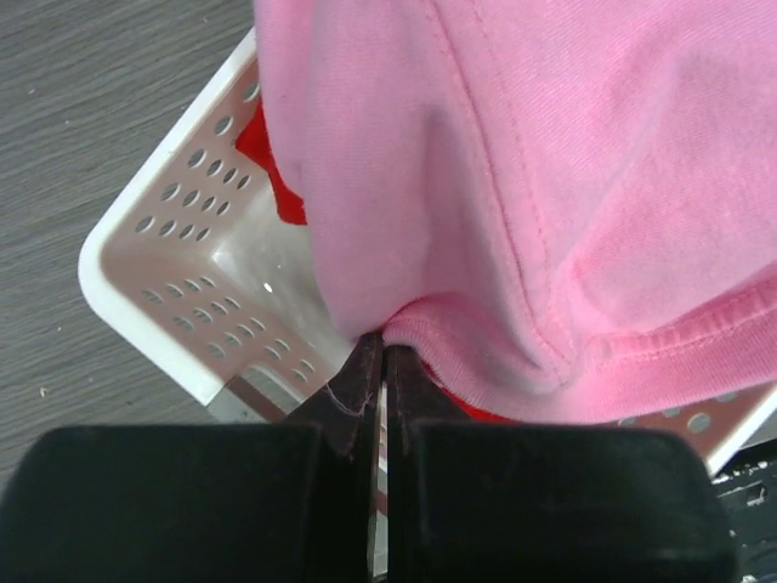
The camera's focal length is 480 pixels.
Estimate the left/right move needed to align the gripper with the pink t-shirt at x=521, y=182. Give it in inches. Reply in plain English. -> For the pink t-shirt at x=521, y=182: 1.2 inches to the right.
